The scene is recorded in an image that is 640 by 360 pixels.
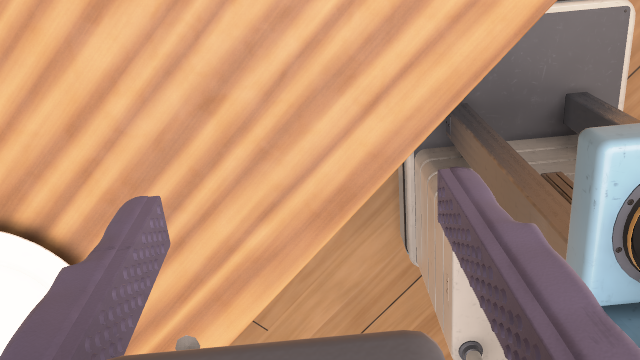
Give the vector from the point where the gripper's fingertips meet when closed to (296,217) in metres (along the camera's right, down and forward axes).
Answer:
(-0.019, 0.032, 0.430)

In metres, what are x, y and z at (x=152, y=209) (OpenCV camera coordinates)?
(-0.047, 0.008, 0.156)

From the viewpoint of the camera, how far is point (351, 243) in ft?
5.929

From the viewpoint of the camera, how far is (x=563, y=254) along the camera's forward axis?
2.582 feet

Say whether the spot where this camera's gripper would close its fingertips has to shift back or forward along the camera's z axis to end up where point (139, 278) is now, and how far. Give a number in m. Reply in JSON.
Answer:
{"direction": "back", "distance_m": 0.028}

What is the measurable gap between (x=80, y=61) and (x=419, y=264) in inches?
46.24

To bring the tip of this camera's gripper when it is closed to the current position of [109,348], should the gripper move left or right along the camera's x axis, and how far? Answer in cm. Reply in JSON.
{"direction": "left", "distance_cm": 3.8}

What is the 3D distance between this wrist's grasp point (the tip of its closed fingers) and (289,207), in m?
0.427

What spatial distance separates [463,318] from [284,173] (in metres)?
0.749

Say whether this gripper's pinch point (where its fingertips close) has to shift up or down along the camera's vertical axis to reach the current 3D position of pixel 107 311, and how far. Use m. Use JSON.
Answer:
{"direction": "down", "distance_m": 0.020}

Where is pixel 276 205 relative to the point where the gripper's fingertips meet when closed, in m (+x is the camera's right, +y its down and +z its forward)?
(-0.040, 0.019, 0.424)

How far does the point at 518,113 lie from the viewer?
1422mm

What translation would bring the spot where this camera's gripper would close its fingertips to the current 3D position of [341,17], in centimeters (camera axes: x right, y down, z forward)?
(2.5, -15.8, 35.0)

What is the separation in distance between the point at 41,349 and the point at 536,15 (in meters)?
0.525

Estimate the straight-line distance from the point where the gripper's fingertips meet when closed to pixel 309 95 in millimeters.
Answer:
389

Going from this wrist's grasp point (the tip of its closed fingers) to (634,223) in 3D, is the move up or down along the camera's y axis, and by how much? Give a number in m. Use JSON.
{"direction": "down", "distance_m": 0.029}

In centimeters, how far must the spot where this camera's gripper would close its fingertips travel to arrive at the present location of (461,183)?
4.7

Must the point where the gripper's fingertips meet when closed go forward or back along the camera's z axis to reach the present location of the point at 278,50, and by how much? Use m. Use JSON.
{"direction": "forward", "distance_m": 0.360}

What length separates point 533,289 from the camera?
10.6 centimetres

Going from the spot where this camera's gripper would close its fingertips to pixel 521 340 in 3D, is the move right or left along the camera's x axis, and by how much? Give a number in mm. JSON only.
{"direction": "right", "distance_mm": 42}
